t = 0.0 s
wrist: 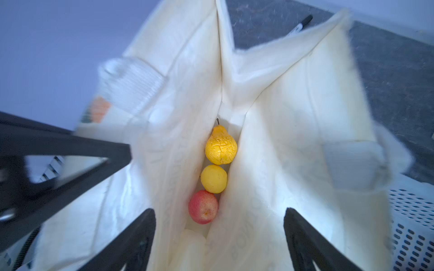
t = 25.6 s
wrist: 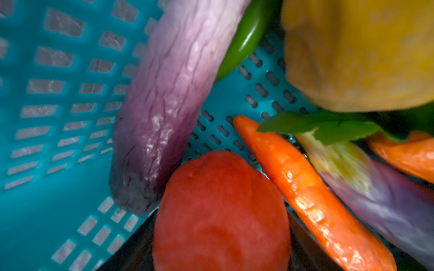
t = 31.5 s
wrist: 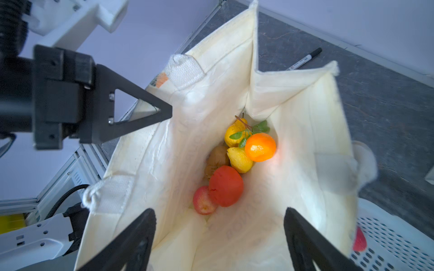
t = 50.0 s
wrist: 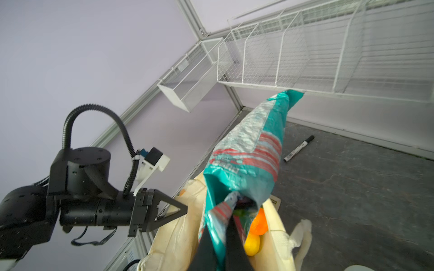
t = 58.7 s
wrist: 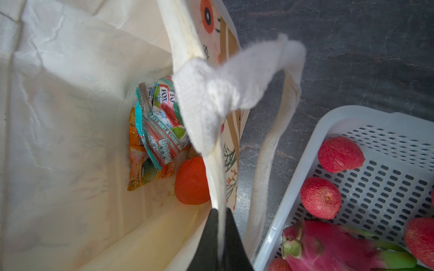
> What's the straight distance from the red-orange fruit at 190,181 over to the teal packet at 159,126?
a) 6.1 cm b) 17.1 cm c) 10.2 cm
c) 10.2 cm
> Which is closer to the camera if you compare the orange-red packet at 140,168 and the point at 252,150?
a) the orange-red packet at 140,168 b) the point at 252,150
a) the orange-red packet at 140,168
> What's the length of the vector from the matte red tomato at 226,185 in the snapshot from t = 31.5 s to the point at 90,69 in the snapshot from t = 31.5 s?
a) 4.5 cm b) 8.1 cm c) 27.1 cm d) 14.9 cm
c) 27.1 cm
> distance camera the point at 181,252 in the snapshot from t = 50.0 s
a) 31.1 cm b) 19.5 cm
a) 31.1 cm
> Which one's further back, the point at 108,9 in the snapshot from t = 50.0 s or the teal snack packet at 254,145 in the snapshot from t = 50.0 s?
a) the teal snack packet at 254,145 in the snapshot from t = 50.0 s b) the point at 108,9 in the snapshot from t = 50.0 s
b) the point at 108,9 in the snapshot from t = 50.0 s
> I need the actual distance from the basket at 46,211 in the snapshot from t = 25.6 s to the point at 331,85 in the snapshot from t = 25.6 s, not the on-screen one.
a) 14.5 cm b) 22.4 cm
a) 14.5 cm
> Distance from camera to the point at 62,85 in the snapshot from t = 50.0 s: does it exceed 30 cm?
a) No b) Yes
b) Yes
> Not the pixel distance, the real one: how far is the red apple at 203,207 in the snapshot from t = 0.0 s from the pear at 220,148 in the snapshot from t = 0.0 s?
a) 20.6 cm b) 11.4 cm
b) 11.4 cm
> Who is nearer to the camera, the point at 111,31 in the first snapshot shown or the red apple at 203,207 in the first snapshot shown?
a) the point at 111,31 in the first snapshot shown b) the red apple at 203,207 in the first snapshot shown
b) the red apple at 203,207 in the first snapshot shown
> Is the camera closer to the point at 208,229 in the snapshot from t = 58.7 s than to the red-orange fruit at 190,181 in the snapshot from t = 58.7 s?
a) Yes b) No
a) Yes
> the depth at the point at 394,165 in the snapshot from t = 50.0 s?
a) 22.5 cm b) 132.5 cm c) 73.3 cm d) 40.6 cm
d) 40.6 cm
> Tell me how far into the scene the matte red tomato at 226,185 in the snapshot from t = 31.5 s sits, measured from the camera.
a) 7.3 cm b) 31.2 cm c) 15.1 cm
b) 31.2 cm
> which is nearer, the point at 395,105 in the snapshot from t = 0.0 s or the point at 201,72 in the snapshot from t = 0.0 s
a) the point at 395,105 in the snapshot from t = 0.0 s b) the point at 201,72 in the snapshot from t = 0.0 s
b) the point at 201,72 in the snapshot from t = 0.0 s
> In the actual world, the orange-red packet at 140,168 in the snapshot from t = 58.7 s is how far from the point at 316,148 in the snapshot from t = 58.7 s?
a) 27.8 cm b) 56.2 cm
a) 27.8 cm
